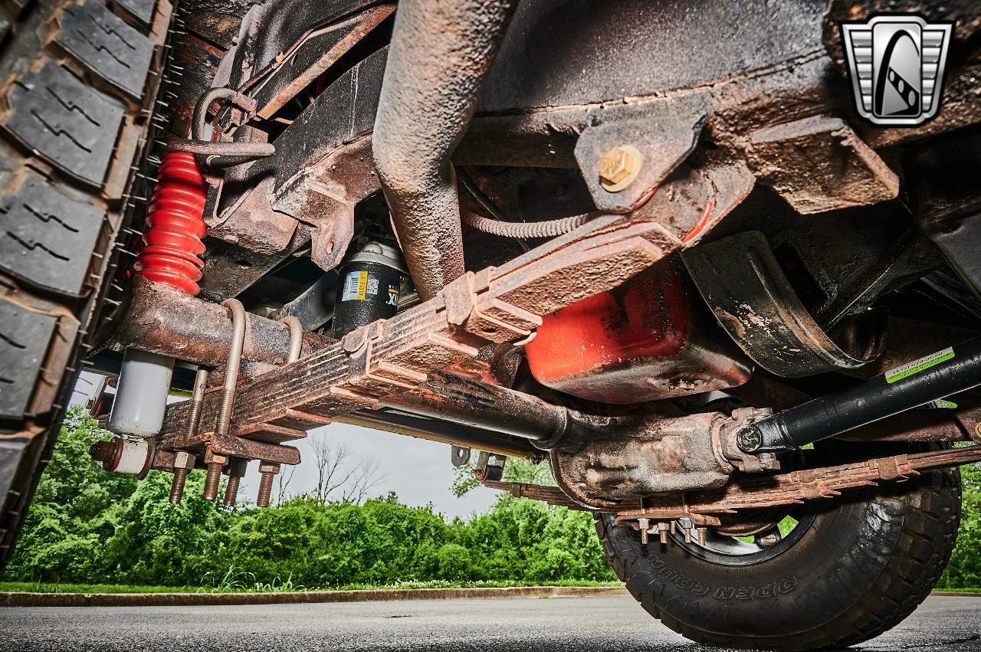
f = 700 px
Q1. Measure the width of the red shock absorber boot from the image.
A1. 8.4 cm

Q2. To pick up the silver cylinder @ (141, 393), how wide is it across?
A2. 7.0 cm

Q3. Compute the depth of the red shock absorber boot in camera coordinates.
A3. 98.5 cm

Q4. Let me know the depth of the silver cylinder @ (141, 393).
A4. 95.3 cm

